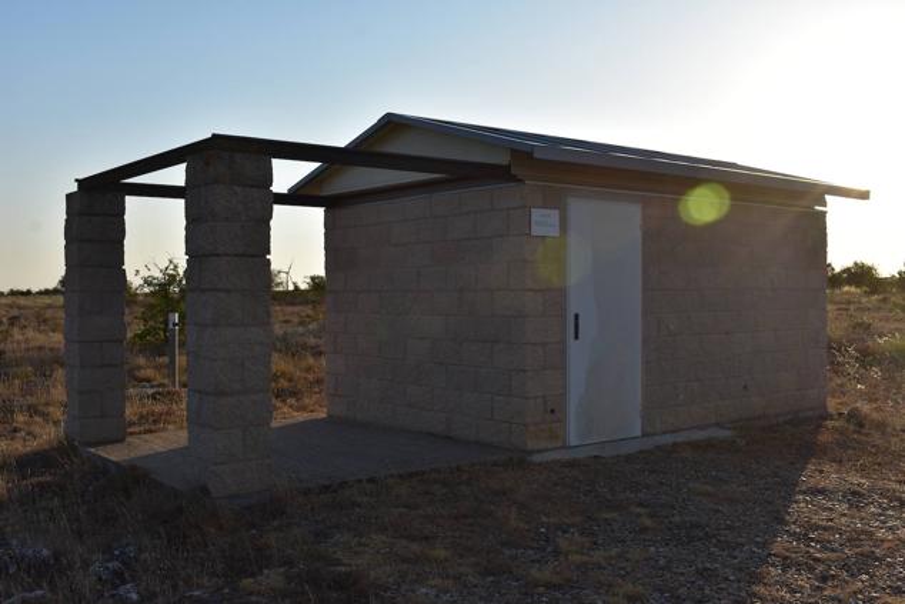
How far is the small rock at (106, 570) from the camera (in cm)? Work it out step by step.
Edges: (92, 570), (125, 570)
Real size ≈ 20.6 cm
Apparent size = 125 - 92 = 33 px
Focal length ≈ 930 px
Depth = focal length × real size / apparent size = 930 × 20.6 / 33 = 580.5 cm
